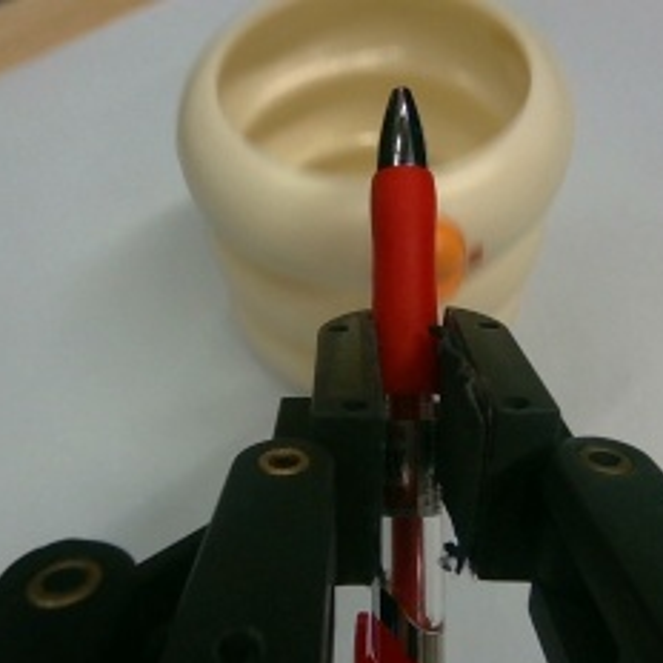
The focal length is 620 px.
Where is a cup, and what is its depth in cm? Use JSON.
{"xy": [295, 75], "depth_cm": 19.5}
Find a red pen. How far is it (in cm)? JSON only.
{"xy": [401, 661], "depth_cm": 8.4}
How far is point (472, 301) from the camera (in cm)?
17.0
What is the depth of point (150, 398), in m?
0.221
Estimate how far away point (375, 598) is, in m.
0.086
